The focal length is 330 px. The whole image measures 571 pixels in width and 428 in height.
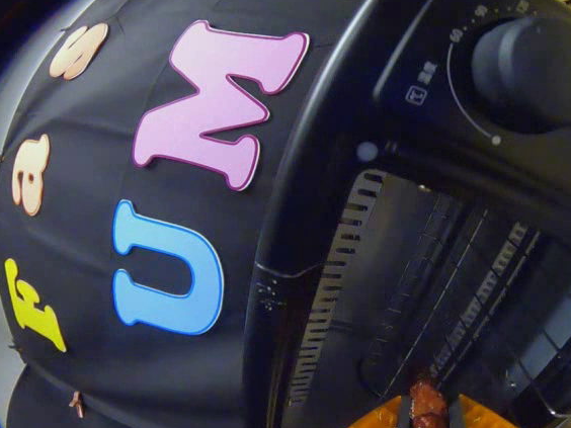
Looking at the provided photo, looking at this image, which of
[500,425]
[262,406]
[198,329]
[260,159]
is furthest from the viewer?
[198,329]

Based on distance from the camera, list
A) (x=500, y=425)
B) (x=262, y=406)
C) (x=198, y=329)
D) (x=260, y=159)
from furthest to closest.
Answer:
(x=198, y=329) → (x=260, y=159) → (x=262, y=406) → (x=500, y=425)

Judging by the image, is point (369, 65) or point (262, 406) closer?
point (369, 65)

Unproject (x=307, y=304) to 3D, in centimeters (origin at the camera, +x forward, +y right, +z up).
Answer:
(10.8, 0.6, -3.4)

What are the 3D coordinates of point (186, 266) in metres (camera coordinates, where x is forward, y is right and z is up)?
(0.755, -0.240, -0.125)

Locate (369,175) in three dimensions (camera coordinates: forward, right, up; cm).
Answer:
(9.2, 2.3, 1.3)

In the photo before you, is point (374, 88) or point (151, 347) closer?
point (374, 88)

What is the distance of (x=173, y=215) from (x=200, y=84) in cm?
32.5

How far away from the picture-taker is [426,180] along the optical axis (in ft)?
0.286

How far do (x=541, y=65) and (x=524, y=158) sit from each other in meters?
0.033

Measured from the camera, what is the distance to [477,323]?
201 mm

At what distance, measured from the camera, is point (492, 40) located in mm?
62

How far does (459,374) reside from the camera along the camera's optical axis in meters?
0.207

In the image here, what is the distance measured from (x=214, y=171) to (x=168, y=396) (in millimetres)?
719

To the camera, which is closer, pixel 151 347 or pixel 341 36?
pixel 341 36

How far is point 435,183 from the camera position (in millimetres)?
87

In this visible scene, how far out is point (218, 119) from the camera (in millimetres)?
678

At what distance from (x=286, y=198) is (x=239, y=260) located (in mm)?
652

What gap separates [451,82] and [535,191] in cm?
4.7

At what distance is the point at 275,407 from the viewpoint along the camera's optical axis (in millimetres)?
131

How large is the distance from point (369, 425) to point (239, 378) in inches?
31.57

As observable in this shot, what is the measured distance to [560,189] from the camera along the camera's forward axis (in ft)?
0.247

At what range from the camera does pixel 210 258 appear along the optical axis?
740 millimetres
